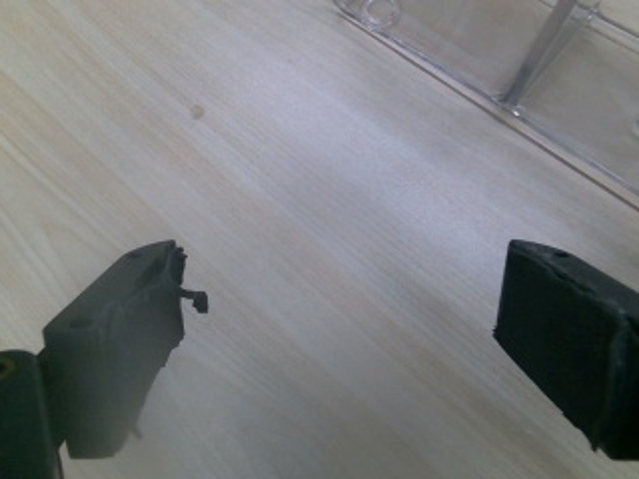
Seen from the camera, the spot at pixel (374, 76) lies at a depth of 17 centimetres.
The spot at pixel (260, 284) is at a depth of 16 centimetres.
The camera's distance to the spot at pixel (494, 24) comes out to 16 centimetres.
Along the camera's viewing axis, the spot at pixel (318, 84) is 17 centimetres out.
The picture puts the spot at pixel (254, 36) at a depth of 18 centimetres.
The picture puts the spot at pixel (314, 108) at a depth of 17 centimetres.
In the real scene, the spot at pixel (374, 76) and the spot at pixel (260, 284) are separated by 9 centimetres, point to point.
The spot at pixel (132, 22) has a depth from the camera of 19 centimetres.
